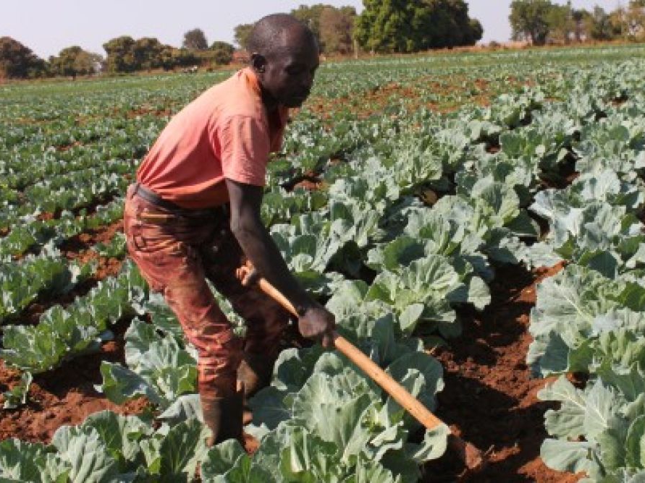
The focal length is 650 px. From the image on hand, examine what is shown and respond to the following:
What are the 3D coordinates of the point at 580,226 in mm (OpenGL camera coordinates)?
(1796, 103, -4529)

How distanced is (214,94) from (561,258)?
9.61 feet

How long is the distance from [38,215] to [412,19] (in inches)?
2498

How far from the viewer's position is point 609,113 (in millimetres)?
10711

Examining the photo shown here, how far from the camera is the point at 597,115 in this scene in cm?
1246

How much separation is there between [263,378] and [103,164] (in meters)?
9.53

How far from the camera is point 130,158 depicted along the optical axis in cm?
1363

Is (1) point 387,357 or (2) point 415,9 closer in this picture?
(1) point 387,357

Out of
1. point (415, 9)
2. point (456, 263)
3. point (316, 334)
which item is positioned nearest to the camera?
point (316, 334)

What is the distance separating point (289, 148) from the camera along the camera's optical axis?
12.6 m

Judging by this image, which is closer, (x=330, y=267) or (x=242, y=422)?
(x=242, y=422)

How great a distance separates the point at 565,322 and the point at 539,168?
5.11 m

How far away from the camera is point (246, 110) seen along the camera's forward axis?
92.6 inches

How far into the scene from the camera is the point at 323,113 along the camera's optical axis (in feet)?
62.4

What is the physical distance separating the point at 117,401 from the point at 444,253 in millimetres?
2411

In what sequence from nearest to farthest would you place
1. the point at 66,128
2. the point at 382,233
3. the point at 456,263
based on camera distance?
the point at 456,263 < the point at 382,233 < the point at 66,128

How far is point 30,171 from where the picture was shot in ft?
39.6

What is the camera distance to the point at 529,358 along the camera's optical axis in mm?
3269

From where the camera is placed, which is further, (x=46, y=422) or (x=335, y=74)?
(x=335, y=74)

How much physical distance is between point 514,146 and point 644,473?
6476 mm

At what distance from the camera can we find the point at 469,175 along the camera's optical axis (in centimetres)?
627

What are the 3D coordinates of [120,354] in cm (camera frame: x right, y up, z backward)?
(-143, -80, -460)

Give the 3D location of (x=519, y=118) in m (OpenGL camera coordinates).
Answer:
(3.68, 2.29, -12.17)
